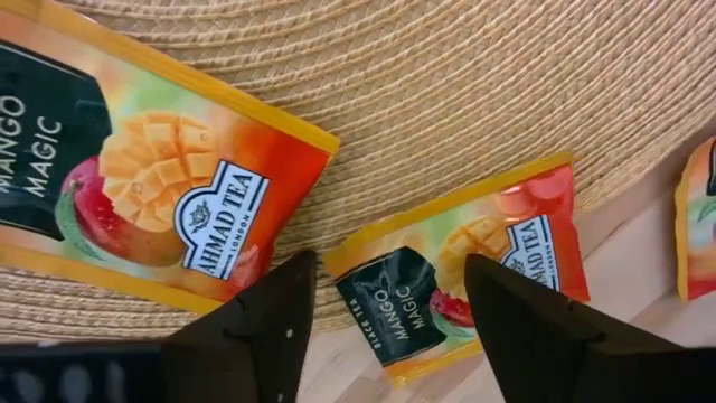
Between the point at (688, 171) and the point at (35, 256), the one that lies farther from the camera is the point at (688, 171).
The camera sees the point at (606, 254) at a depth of 13.7cm.
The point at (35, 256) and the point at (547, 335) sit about 12.1cm from each other.
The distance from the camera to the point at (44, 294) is 10.7cm.
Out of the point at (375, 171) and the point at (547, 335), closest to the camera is the point at (547, 335).
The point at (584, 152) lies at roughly 11.2cm from the camera.
